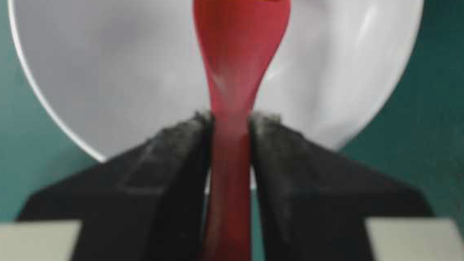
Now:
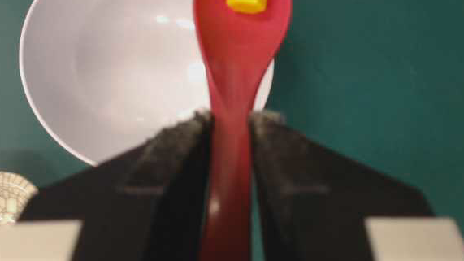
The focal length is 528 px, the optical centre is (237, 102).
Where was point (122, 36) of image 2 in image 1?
out of view
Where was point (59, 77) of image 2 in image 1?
[94, 52]
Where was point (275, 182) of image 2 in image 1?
on the gripper
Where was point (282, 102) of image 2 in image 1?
out of view
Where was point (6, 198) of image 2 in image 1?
hidden
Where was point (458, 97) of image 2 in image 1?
out of view
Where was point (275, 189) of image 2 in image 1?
on the gripper
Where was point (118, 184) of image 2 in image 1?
on the gripper
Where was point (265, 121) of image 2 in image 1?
on the gripper
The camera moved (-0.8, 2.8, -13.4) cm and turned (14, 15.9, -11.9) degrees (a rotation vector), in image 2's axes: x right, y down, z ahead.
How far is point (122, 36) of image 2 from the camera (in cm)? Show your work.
Same point in image 1: out of view, so can't triangulate
Depth by eye ≈ 36.9 cm
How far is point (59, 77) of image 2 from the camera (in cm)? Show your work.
Same point in image 1: (94, 52)
Lens distortion: small
With the camera's turn undone = (94, 52) rotated by (-14, -15.9, 11.9) degrees = (-79, 135)
Shift in x = -79 − 59 = -138 px
Pixels from centre = -79 − 237 = -316 px
Depth = (focal length × move right − pixels from centre × move ahead) / shift = (528 × (-0.8) − (-316) × (-13.4)) / (-138) = (-422.4 − 4234.4) / (-138) = -4656.8 / (-138) = 33.7 cm
